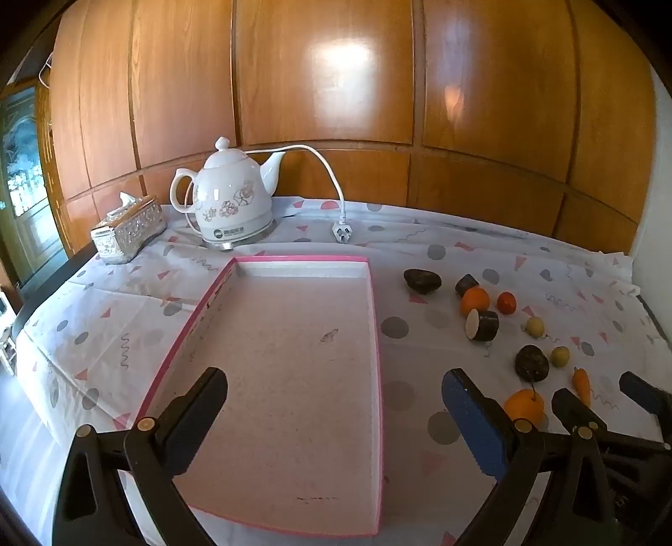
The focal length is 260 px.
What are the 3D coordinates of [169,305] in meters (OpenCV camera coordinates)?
(-0.228, 0.018, 0.306)

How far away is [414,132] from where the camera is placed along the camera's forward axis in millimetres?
420

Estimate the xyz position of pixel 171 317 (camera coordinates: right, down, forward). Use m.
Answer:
(-0.210, 0.033, 0.287)

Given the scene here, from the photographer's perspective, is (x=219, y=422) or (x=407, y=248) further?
(x=407, y=248)

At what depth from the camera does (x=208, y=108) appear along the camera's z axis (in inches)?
17.06

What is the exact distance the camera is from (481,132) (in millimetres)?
376

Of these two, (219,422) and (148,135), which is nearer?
(219,422)

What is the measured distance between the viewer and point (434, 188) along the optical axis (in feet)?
1.562

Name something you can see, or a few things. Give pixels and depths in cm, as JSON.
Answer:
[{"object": "shallow pink-rimmed box", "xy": [293, 378], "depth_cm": 21.9}]

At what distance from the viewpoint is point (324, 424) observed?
0.600ft

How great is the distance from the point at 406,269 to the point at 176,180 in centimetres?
43.7

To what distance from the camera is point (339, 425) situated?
0.598 feet

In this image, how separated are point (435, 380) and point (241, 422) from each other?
0.174 m

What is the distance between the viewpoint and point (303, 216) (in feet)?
1.700

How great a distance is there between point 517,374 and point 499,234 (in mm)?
368

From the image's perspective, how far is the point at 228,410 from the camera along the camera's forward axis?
18.9 centimetres

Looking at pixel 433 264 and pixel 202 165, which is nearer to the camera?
pixel 433 264

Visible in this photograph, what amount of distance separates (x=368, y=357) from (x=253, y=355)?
11.1cm
